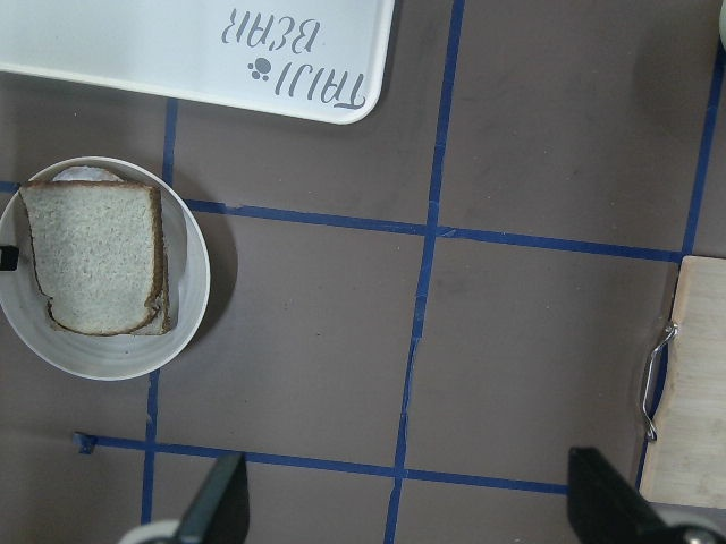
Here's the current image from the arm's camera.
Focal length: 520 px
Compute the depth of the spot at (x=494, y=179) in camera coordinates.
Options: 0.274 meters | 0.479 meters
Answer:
0.479 meters
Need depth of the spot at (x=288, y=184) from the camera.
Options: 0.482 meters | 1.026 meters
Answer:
0.482 meters
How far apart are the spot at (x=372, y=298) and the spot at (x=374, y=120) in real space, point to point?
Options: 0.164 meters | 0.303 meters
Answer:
0.164 meters
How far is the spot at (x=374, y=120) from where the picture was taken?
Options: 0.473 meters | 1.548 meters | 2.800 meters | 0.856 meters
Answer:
0.473 meters
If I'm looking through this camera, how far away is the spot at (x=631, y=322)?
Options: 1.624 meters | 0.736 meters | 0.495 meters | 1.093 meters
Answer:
0.495 meters
